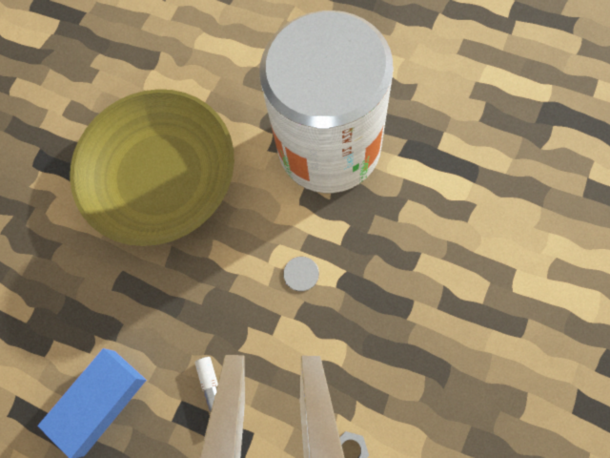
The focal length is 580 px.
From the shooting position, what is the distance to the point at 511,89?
17.02 inches

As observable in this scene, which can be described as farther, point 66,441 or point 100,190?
point 100,190

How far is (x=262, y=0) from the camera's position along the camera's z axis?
46.9 cm

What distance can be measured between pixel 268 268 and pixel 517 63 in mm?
236

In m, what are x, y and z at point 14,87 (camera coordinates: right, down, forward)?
(-0.235, -0.115, 0.460)

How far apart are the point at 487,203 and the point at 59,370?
12.40 inches

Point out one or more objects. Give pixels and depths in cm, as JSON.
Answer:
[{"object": "battery", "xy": [207, 380], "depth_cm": 37.4}, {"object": "bowl", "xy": [152, 167], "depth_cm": 42.8}, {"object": "block", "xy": [91, 404], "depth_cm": 36.4}, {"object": "nut", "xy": [358, 440], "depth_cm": 35.9}, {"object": "coin", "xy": [301, 274], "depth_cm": 40.0}, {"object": "can", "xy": [327, 97], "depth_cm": 31.6}]

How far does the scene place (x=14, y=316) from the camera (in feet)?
1.329

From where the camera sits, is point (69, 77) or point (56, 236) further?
point (69, 77)

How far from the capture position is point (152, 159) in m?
0.429

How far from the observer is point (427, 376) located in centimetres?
37.8

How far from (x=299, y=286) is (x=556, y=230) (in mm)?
175

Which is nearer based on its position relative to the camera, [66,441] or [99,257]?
[66,441]

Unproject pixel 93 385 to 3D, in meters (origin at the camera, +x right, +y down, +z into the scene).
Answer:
(-0.135, 0.100, 0.367)

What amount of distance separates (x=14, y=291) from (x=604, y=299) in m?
0.401

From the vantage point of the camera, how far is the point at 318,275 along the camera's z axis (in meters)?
0.399

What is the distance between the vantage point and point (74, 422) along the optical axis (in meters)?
0.361

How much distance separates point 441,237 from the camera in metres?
0.404
